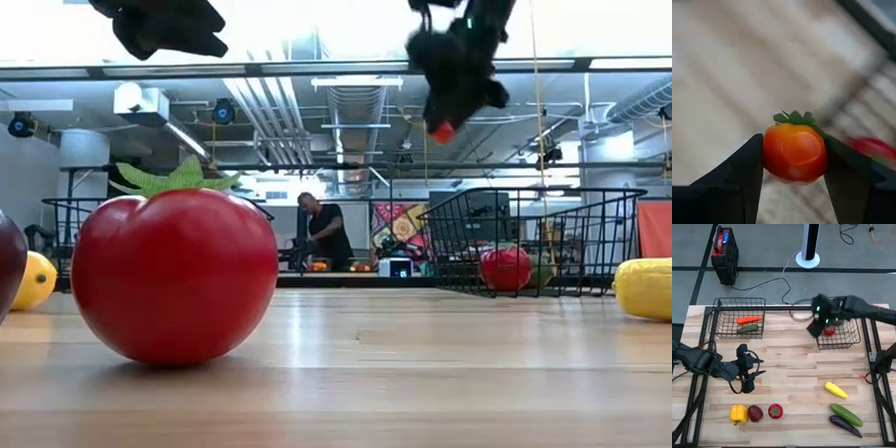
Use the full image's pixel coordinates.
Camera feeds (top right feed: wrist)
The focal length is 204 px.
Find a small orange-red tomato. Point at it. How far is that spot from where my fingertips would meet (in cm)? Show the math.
Where the fingertips would meet: at (796, 145), depth ≈ 10.9 cm
Small orange-red tomato: at (794, 151), depth ≈ 8.7 cm
Ahead = object depth - fingertip depth = 8.7 - 10.9 = -2.2 cm
Right of the fingertips ≈ -0.3 cm
Down from the fingertips ≈ -0.1 cm
Total distance = sqrt(ahead^2 + right^2 + down^2) = sqrt((-2.2)^2 + (-0.3)^2 + (-0.1)^2) = 2.2 cm
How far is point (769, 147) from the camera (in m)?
0.09
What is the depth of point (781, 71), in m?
0.32
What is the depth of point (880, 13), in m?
0.32
